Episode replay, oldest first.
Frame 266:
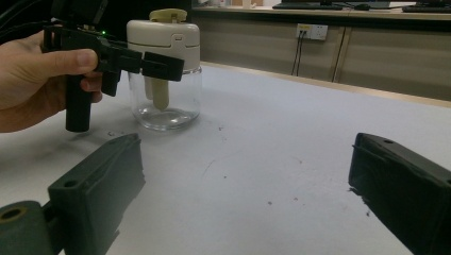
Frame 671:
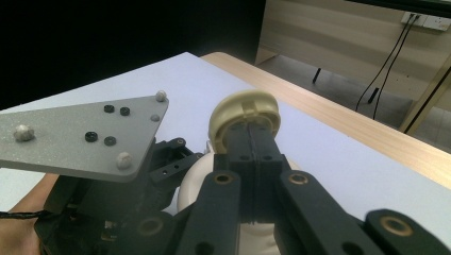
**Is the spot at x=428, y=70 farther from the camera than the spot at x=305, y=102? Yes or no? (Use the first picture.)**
Yes.

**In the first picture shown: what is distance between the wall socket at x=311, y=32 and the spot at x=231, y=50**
It's about 533 mm.

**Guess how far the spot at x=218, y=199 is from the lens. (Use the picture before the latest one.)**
185 mm or so.

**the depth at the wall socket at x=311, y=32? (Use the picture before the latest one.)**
It's about 1363 mm away.

